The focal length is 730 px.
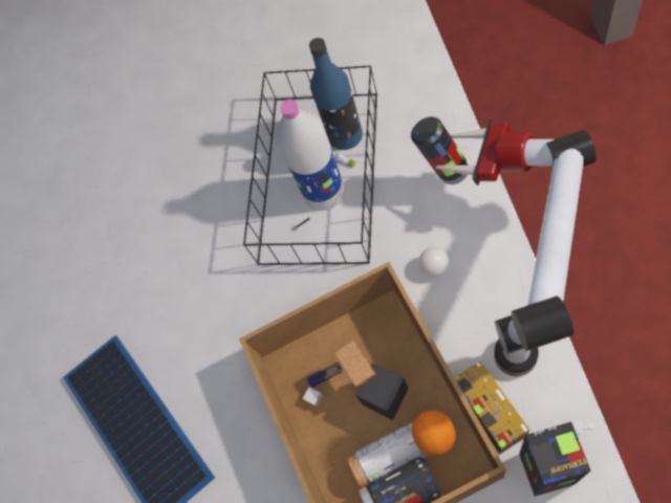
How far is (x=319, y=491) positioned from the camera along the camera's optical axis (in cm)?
126.3

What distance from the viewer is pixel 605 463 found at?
1.223 metres

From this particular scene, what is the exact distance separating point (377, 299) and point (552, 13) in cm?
145.7

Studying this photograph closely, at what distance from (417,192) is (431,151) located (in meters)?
0.187

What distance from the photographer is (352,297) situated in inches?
53.08

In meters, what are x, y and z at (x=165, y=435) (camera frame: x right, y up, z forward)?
(-0.317, -0.342, 1.364)

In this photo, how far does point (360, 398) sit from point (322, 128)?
1.571 feet

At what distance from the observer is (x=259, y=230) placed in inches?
59.61

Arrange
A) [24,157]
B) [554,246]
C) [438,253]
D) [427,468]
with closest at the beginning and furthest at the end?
[554,246], [427,468], [438,253], [24,157]

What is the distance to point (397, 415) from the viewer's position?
1312mm

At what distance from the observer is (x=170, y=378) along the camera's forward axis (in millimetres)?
1421

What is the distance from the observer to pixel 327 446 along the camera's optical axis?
131.3 cm

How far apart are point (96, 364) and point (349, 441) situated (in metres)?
0.526

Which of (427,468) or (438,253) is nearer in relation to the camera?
(427,468)

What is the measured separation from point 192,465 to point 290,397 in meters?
0.214

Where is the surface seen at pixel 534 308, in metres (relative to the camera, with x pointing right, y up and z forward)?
(0.261, -0.075, 0.964)

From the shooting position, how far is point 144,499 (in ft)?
4.345

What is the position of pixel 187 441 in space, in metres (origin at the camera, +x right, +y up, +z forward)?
(-0.273, -0.351, 1.352)

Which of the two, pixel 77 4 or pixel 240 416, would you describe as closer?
pixel 240 416

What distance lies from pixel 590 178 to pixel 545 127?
217mm

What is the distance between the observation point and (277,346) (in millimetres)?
1387

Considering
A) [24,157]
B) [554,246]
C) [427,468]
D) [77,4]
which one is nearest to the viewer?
[554,246]
